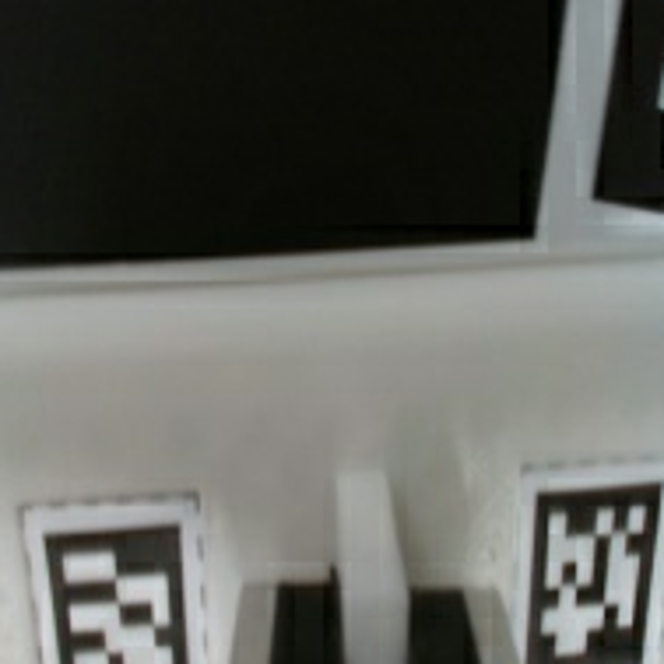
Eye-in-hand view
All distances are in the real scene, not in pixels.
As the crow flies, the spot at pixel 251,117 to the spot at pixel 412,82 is 3 cm.
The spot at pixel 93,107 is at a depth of 10 cm.
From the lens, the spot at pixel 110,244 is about 10 cm away.
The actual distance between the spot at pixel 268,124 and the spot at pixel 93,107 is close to 3 cm.
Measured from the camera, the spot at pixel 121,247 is 10 cm away.
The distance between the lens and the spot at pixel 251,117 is 10 cm.
